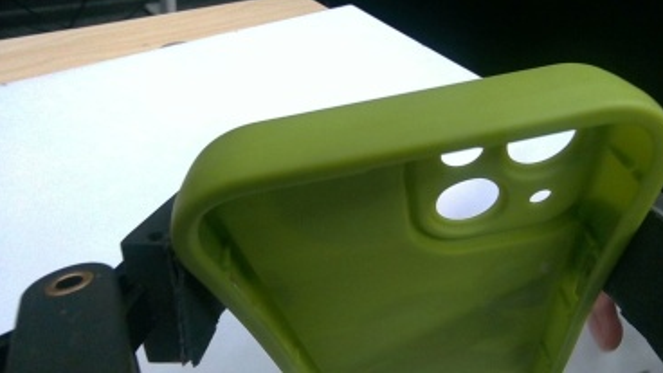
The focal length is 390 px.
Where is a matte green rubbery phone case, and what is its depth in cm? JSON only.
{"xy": [427, 238], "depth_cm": 8.2}
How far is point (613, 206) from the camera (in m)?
0.075
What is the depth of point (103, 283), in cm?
6.2
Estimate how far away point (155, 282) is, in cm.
6.8
